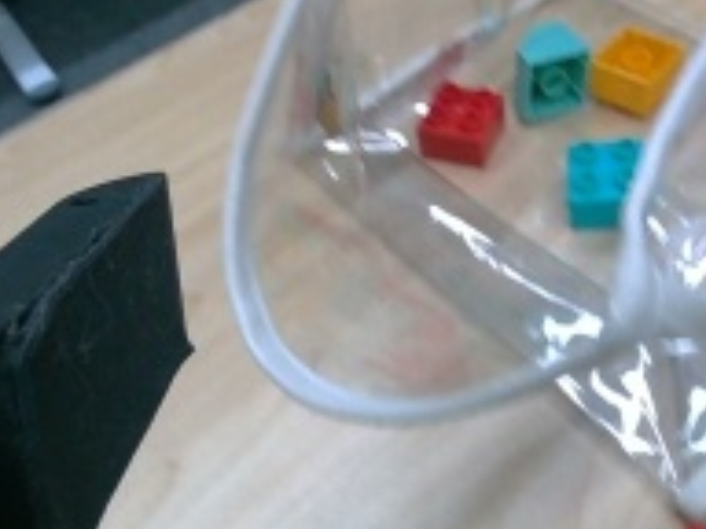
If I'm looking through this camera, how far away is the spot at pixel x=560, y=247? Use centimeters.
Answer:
31.9 centimeters
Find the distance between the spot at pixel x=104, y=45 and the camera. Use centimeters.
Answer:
179.3 centimeters
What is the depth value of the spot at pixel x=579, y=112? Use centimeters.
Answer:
36.9 centimeters
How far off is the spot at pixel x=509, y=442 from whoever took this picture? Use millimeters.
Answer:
271 millimeters
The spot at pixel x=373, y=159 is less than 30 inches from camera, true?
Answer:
Yes
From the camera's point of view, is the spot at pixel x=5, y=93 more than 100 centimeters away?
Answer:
Yes
